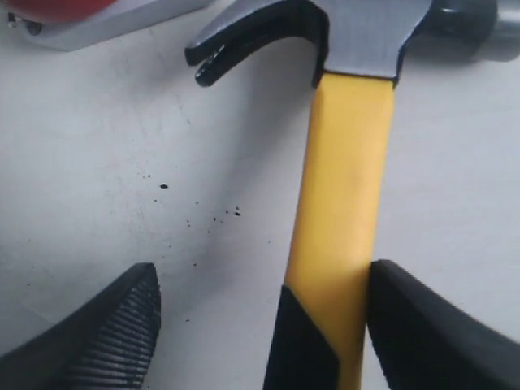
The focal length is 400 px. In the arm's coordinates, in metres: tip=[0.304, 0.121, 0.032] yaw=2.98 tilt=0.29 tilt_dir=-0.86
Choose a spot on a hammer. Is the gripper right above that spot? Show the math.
Hammer: pixel (361, 36)
Spot straight below the gripper: (287, 240)
Error right in the image ≈ 0.023 m
Error up in the image ≈ 0.074 m
Image right, in the arm's axes = (cos(yaw), sin(yaw)) = (cos(2.98), sin(2.98)) = (-0.987, 0.161)
Image up, in the arm's axes = (-sin(yaw), cos(yaw)) = (-0.161, -0.987)
Move = error right * image right + error up * image up = 0.023 * (-0.987, 0.161) + 0.074 * (-0.161, -0.987) = (-0.035, -0.069) m
New position = tip + move = (0.304, 0.121) + (-0.035, -0.069) = (0.269, 0.052) m
Distance to move = sqrt((-0.035)^2 + (-0.069)^2) = 0.077 m
Lined up (within 0.02 m)? 0.077 >= 0.02, so no
